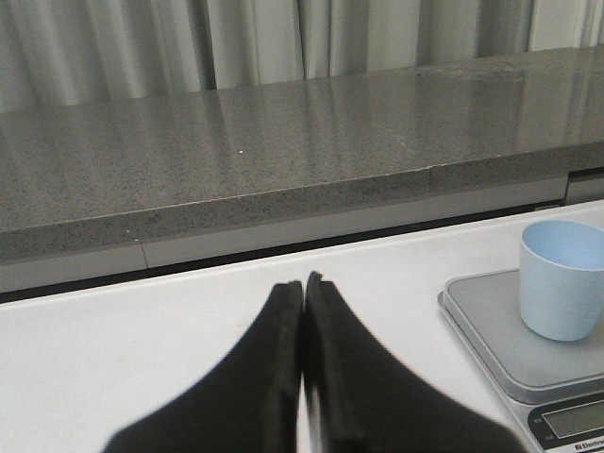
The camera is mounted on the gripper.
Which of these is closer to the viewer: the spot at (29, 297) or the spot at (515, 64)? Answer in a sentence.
Checking the spot at (29, 297) against the spot at (515, 64), the one with less depth is the spot at (29, 297).
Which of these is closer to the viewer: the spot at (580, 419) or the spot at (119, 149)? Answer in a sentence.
Checking the spot at (580, 419) against the spot at (119, 149), the one with less depth is the spot at (580, 419).
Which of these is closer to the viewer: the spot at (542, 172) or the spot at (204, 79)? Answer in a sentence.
Checking the spot at (542, 172) against the spot at (204, 79), the one with less depth is the spot at (542, 172).
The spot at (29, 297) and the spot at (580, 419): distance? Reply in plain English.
Straight-line distance, the spot at (29, 297) to the spot at (580, 419): 0.584 meters.
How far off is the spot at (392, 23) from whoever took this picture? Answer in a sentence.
In camera coordinates, the spot at (392, 23) has a depth of 1.160 meters.
